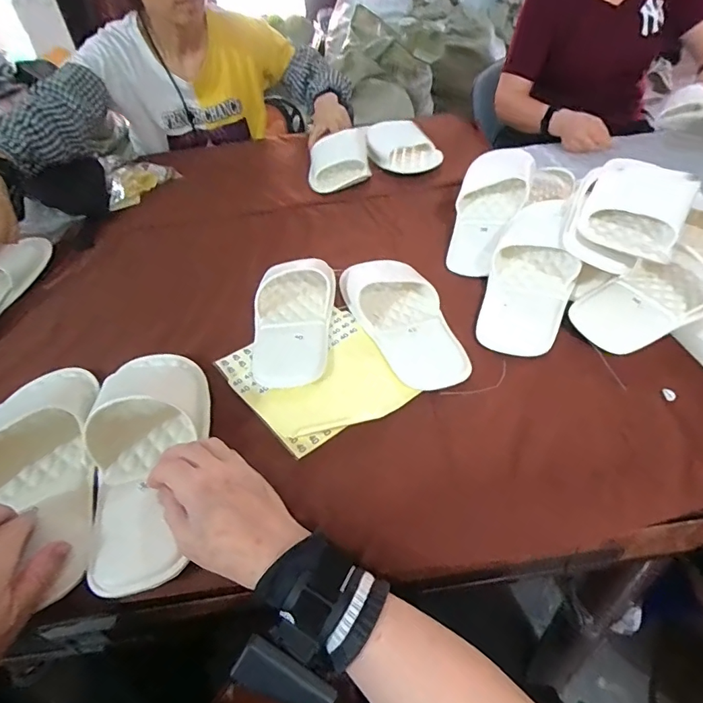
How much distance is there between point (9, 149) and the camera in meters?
0.658

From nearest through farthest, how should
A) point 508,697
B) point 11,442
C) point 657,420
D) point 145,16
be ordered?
point 508,697 → point 657,420 → point 11,442 → point 145,16

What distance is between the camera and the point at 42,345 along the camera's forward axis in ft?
1.976

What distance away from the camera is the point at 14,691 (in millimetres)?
469

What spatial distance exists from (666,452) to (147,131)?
1058 mm

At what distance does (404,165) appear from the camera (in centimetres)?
82.7

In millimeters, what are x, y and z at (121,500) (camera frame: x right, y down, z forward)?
(-192, 125, 391)

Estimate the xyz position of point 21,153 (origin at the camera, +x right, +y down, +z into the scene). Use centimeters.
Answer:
(-48.0, -28.7, 68.0)

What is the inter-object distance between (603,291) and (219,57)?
90.9 cm

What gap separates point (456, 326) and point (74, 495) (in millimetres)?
404

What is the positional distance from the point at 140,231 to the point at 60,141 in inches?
7.88

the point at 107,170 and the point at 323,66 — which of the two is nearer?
the point at 107,170

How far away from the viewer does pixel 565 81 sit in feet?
4.148

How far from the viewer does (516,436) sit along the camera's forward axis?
0.416 metres

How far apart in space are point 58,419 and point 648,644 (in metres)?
1.234

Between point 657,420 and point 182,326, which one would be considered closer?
point 657,420

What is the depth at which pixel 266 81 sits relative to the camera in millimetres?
1068

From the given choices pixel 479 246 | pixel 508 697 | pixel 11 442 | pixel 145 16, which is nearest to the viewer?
pixel 508 697

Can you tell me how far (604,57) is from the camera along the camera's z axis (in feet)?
4.014

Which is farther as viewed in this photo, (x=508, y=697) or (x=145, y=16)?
(x=145, y=16)

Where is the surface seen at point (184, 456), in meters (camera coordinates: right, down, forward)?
(-0.131, 0.082, 0.367)

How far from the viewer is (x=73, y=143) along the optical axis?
0.804 metres

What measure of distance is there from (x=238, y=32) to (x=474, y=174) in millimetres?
647
